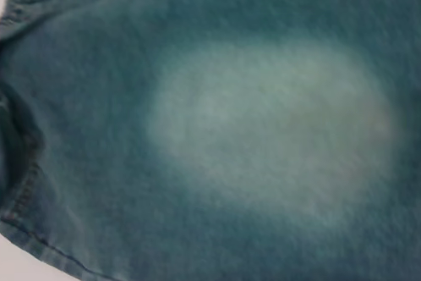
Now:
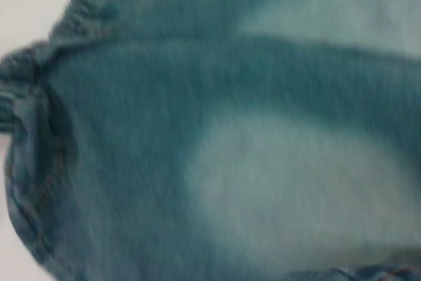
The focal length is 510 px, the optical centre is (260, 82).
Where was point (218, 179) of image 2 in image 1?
[180, 126]
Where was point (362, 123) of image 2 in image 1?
[303, 25]
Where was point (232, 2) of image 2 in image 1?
out of view
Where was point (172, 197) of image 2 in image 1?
[141, 157]
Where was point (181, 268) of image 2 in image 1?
[162, 224]
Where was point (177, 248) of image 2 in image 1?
[155, 205]
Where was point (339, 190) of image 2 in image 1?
[296, 101]
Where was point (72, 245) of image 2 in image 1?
[58, 230]
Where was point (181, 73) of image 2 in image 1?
[119, 29]
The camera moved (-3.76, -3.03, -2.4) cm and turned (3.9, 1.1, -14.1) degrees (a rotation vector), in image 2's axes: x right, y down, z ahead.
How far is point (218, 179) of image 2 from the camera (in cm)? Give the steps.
Match in image 1: (180, 126)
Lens distortion: small
Corrected for the turn = (180, 126) rotated by (-3.9, -1.1, 14.1) degrees = (157, 139)
Disparity in x = 157 − 218 = -61 px
Pixels from centre = 157 − 260 = -103 px
Depth = (focal length × move right − pixels from centre × move ahead) ÷ disparity = (510 × (-3.76) − (-103) × (-2.4)) ÷ (-61) = (-1917.6 − 247.2) ÷ (-61) = -2164.8 ÷ (-61) = 35.5 cm
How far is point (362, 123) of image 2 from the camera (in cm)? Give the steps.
Match in image 1: (303, 25)
Lens distortion: small
Corrected for the turn = (303, 25) rotated by (-3.9, -1.1, 14.1) degrees = (301, 71)
Disparity in x = 301 − 362 = -61 px
Pixels from centre = 301 − 260 = 41 px
Depth = (focal length × move right − pixels from centre × move ahead) ÷ disparity = (510 × (-3.76) − 41 × (-2.4)) ÷ (-61) = (-1917.6 − (-98.4)) ÷ (-61) = -1819.2 ÷ (-61) = 29.8 cm
